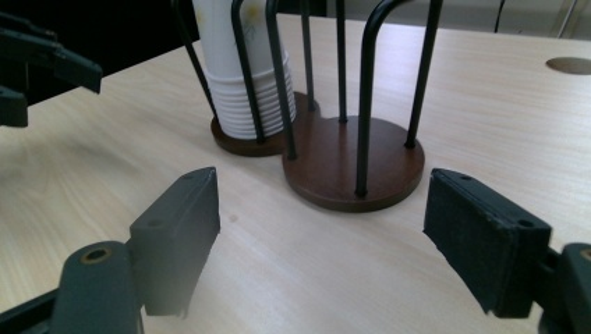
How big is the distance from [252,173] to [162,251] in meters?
0.178

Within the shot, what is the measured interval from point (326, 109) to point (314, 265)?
0.180 metres

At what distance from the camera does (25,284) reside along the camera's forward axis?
0.616 ft

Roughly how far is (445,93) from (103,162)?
343 millimetres

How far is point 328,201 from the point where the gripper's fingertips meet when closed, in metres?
0.089

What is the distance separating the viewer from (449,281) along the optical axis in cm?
15.7

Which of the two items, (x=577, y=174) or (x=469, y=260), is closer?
(x=469, y=260)

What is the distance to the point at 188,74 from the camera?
436mm

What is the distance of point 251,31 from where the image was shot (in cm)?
21.4

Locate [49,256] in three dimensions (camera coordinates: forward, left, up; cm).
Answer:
(20.4, 16.6, -6.1)

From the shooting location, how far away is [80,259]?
2.39 inches

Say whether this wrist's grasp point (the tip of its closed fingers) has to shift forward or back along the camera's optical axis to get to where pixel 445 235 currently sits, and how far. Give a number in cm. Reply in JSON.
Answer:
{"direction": "back", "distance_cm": 2.1}

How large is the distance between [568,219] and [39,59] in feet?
1.282

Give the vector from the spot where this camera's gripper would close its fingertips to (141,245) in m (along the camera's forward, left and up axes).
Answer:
(-0.045, 0.043, -0.009)

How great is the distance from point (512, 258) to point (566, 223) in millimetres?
155

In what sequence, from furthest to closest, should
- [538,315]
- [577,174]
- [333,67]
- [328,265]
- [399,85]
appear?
[333,67]
[399,85]
[577,174]
[328,265]
[538,315]

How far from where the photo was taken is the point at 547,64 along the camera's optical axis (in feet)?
1.078

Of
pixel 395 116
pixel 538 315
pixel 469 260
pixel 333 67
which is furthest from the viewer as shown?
pixel 333 67

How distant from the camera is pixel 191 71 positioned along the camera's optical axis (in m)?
0.444

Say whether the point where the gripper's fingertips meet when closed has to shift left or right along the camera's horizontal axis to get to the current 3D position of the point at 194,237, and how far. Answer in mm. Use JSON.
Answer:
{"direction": "left", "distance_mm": 36}

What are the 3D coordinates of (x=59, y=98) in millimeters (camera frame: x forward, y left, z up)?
(428, 335, 99)

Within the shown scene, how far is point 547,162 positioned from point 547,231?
0.648ft

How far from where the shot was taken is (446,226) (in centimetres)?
9.0

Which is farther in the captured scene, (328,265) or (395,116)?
(395,116)

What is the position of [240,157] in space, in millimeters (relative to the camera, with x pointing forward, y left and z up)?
(263, 47, 8)

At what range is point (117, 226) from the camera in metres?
0.218

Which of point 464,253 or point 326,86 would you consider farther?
point 326,86
